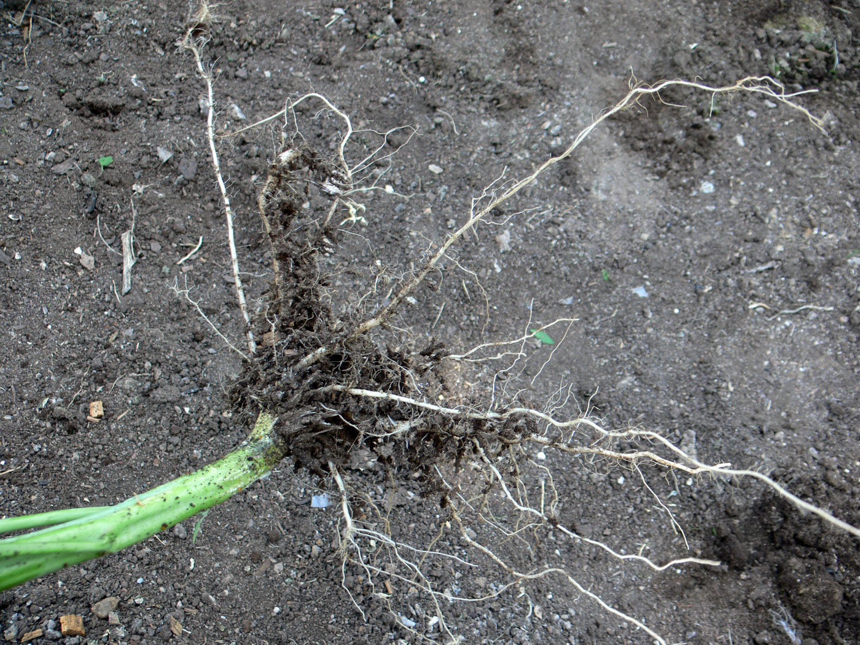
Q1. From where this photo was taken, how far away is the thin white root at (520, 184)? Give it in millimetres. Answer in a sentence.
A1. Measured from the camera, the thin white root at (520, 184) is 321 millimetres away.

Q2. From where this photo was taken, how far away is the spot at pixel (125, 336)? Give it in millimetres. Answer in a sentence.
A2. Measured from the camera, the spot at pixel (125, 336) is 364 millimetres away.

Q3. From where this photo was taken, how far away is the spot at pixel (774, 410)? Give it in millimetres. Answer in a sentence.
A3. Measured from the camera, the spot at pixel (774, 410) is 412 millimetres away.

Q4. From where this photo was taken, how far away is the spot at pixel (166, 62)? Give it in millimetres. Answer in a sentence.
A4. Measured from the camera, the spot at pixel (166, 62) is 426 millimetres away.

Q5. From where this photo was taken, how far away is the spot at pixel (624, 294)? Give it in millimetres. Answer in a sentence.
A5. Measured from the camera, the spot at pixel (624, 294) is 437 millimetres away.

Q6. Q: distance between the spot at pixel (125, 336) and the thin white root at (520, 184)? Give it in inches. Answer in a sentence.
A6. The distance of the spot at pixel (125, 336) from the thin white root at (520, 184) is about 9.3 inches.

